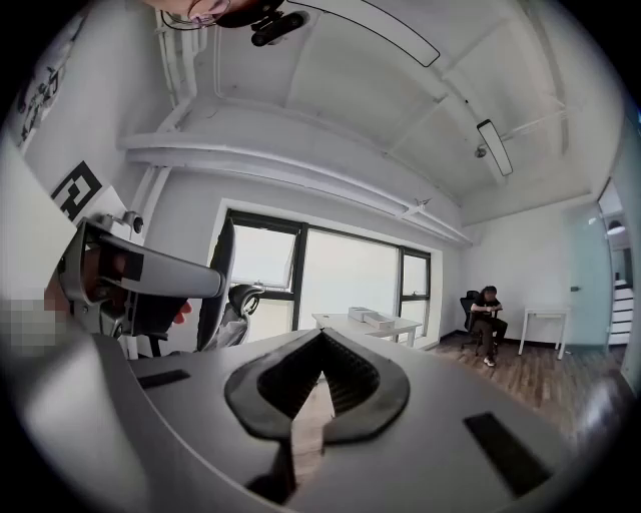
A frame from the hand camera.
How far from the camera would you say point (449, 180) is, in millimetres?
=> About 2424 millimetres from the camera.
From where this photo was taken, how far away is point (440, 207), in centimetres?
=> I'd estimate 243.4 centimetres.
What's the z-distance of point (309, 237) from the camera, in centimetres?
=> Maybe 191.8 centimetres.
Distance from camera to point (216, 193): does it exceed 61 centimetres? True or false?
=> True.
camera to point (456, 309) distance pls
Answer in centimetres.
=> Roughly 256.8 centimetres from the viewpoint.
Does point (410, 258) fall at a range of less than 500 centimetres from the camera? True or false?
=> True.
